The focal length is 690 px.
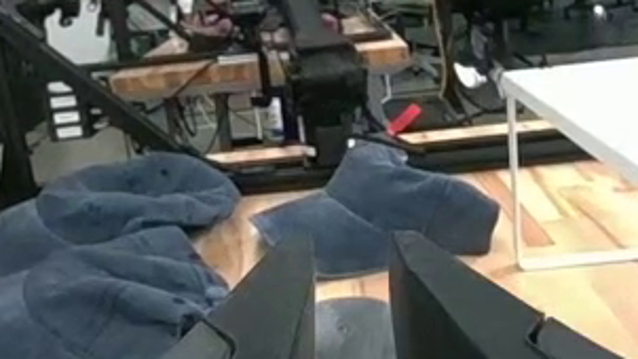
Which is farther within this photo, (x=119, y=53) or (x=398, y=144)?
(x=119, y=53)

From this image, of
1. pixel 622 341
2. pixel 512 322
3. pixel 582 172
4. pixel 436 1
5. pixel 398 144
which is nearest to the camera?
pixel 512 322

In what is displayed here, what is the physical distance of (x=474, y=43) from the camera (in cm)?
445.5

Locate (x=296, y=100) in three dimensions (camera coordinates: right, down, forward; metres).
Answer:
(-0.025, -0.088, 0.755)

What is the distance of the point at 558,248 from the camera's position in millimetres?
571

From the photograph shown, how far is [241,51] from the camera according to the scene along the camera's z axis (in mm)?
1903

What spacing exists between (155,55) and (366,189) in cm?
156.2

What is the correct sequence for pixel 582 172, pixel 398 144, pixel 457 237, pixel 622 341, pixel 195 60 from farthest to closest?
pixel 195 60 → pixel 398 144 → pixel 582 172 → pixel 457 237 → pixel 622 341

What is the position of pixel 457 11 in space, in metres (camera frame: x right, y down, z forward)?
(0.940, -1.147, 4.663)

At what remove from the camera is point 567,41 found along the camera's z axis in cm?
499.6

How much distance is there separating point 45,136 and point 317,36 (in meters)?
0.352

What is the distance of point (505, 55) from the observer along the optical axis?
16.175 feet

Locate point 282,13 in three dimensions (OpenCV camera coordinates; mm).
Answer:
(-44, -195, 798)

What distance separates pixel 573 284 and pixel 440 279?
463 mm

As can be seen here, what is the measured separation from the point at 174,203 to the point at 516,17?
181.19 inches

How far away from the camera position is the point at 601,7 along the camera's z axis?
4.917 m

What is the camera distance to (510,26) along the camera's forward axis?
194.58 inches

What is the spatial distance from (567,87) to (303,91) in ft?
1.169

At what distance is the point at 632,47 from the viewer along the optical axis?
5.039 m

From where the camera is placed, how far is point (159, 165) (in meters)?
0.716

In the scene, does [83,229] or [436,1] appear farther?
[436,1]

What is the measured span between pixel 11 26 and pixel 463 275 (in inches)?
29.29

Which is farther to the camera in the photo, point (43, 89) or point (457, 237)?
point (43, 89)
